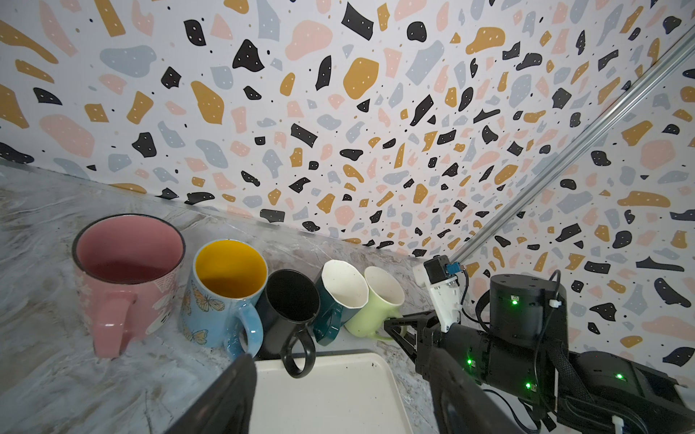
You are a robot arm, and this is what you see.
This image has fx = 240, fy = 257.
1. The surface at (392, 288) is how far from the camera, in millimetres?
450 millimetres
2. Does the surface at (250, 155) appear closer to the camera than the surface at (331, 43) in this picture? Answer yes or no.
no
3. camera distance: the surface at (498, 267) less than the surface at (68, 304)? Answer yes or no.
no
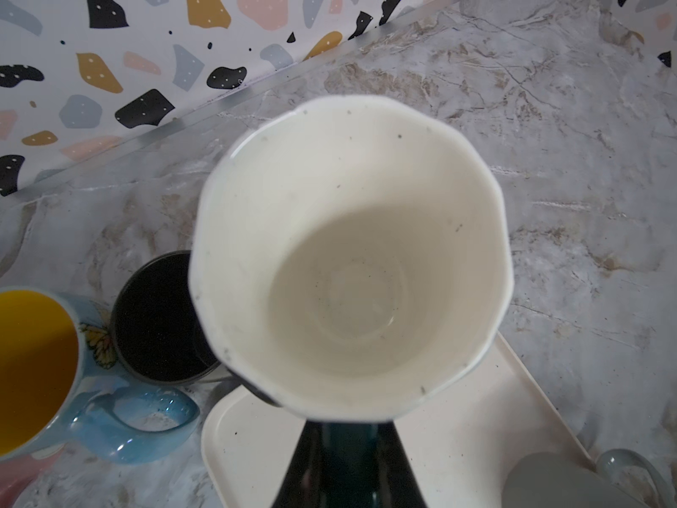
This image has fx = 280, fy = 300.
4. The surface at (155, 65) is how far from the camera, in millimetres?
320 millimetres
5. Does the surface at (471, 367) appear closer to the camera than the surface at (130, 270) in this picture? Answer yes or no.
yes
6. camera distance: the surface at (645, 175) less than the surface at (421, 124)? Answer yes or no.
no
